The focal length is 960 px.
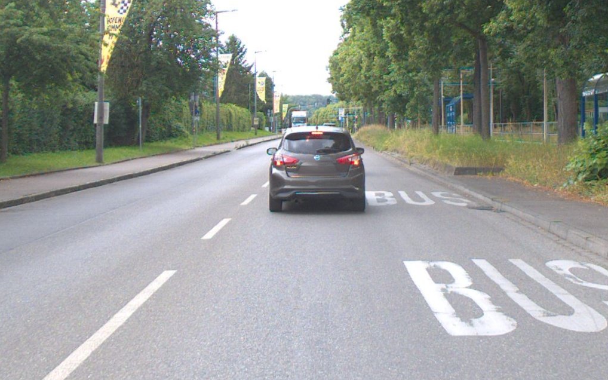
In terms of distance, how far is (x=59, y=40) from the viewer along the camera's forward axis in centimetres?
3095

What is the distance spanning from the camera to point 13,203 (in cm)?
2043

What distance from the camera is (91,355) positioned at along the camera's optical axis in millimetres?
6725

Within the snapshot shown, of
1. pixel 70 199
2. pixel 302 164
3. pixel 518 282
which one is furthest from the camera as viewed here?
pixel 70 199

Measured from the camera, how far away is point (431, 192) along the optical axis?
22.7 m

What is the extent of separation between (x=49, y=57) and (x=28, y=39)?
144 cm

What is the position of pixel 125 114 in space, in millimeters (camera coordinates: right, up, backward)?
(-10401, 4194, -56314)

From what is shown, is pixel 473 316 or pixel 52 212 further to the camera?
pixel 52 212

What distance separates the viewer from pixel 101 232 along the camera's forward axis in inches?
599

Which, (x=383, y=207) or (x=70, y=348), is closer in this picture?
(x=70, y=348)

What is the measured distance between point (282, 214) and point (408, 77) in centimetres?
4170

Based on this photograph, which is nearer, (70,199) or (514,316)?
(514,316)

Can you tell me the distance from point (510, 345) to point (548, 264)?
400 cm

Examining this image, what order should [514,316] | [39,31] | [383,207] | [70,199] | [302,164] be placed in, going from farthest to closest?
[39,31]
[70,199]
[383,207]
[302,164]
[514,316]

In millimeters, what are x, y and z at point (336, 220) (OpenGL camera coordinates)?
(539, -473, -15873)

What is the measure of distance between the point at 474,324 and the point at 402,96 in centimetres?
5867

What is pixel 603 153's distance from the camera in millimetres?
19013

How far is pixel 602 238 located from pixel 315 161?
5.89 m

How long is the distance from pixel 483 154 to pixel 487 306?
21.1m

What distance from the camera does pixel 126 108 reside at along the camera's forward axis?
2242 inches

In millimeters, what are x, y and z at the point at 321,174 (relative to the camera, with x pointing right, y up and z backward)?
(305, 252, -16761)

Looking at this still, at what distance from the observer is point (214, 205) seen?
1938cm

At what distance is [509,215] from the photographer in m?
16.9
